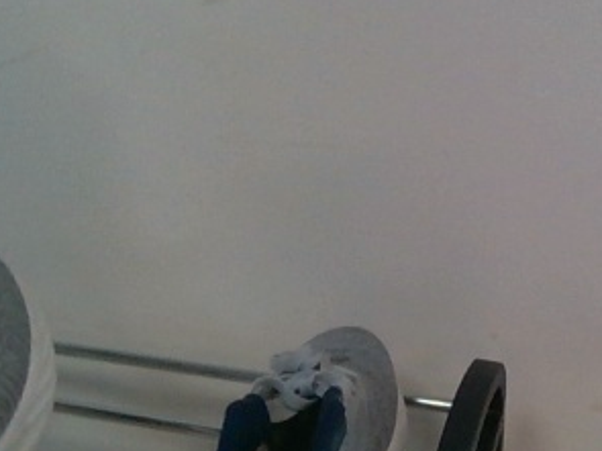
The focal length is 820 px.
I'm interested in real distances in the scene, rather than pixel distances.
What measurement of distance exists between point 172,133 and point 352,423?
0.248 metres

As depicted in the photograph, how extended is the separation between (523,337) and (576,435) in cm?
9.1

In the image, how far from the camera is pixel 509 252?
506mm

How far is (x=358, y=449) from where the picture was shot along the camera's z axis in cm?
39.8

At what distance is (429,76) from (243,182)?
146mm

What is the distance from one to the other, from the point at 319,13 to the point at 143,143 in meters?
0.156

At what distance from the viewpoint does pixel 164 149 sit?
0.564 meters

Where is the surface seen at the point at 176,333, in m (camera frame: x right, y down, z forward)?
(-0.092, 0.083, 0.632)

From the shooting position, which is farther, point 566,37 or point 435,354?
point 435,354

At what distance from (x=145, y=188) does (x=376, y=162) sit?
0.550 feet

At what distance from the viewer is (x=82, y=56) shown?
0.553 metres

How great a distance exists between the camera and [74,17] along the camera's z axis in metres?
0.543

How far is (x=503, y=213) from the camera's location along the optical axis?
0.496 metres

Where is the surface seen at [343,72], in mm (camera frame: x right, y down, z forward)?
(27, -89, 494)

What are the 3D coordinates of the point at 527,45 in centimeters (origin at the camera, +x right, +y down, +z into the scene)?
(12.5, -9.9, 44.8)

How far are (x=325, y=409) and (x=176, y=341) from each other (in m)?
0.283

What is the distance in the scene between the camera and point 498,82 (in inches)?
18.22

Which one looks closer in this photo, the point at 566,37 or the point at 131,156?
the point at 566,37

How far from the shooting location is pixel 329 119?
0.510m

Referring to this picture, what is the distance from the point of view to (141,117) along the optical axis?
55.9 centimetres
